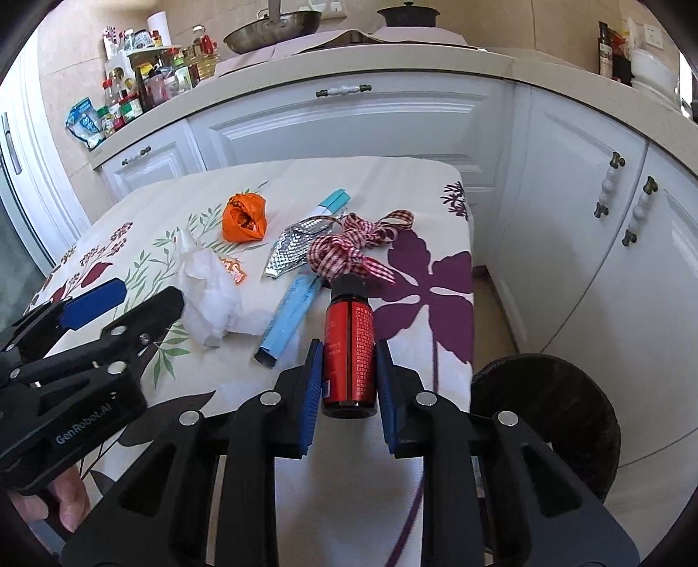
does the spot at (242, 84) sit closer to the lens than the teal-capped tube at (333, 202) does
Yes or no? No
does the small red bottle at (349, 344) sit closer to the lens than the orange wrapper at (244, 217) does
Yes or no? Yes
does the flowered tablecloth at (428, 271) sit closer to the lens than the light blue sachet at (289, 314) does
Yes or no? No
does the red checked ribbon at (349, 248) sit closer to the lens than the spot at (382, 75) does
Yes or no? Yes
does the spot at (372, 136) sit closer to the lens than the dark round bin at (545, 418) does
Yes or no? No
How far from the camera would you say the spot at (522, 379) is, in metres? Approximately 0.302m
